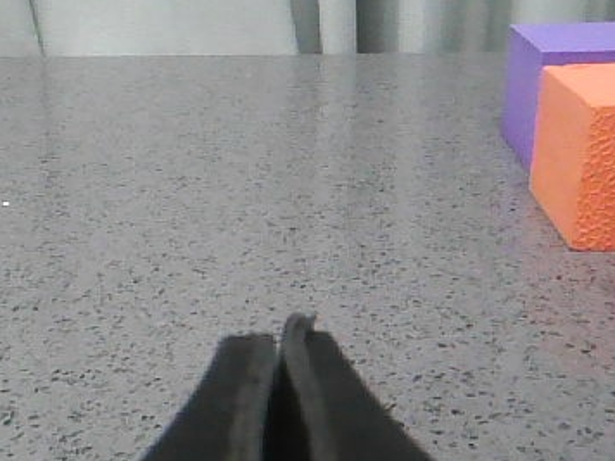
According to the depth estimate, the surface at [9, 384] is 26.4 centimeters from the camera.
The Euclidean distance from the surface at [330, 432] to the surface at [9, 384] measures 20.1 centimeters.
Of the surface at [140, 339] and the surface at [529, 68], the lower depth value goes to the surface at [140, 339].
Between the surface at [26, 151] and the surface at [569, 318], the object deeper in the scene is the surface at [26, 151].
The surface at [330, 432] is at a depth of 8.9 centimeters.
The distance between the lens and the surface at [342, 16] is 63.4 centimeters.
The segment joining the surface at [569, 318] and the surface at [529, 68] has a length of 16.2 centimeters.
